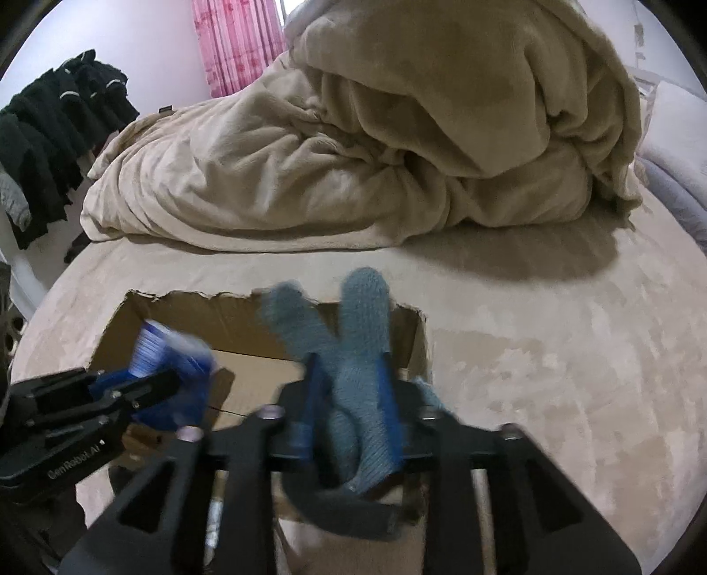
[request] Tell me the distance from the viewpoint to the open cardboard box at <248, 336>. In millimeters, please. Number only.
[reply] 201
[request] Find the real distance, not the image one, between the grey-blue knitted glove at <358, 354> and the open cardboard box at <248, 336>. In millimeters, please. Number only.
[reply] 108
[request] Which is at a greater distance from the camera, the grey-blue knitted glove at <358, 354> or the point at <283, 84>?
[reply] point at <283, 84>
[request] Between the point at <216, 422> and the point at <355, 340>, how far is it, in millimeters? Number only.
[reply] 140
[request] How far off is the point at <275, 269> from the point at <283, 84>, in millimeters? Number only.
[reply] 236
